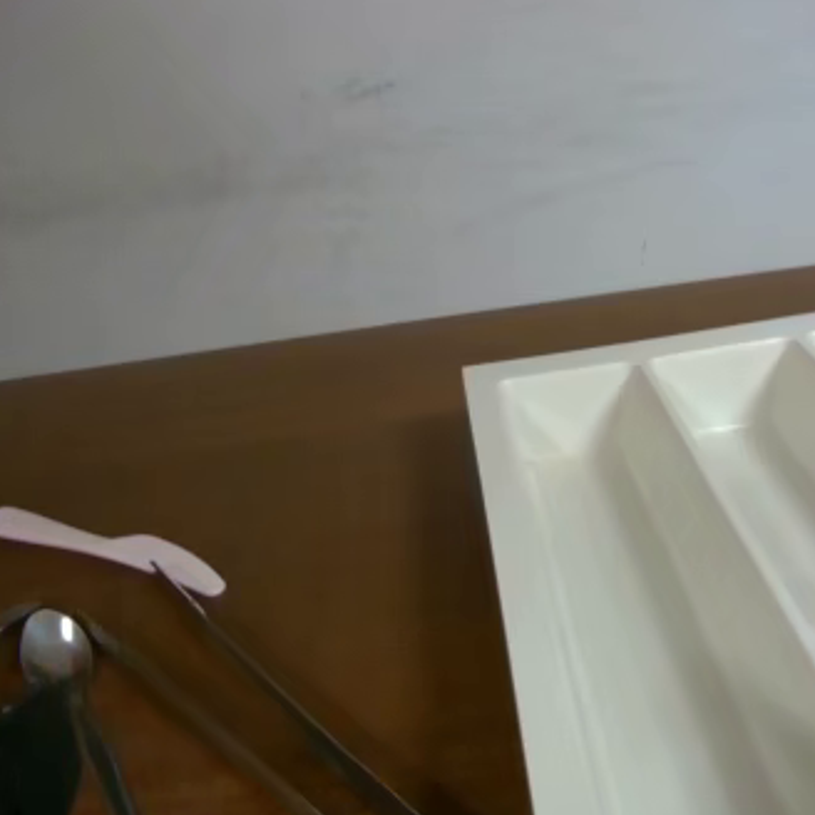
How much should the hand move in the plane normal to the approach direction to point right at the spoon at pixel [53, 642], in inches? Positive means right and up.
[-6.9, -6.2]

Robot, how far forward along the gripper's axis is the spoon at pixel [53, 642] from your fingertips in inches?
7.8

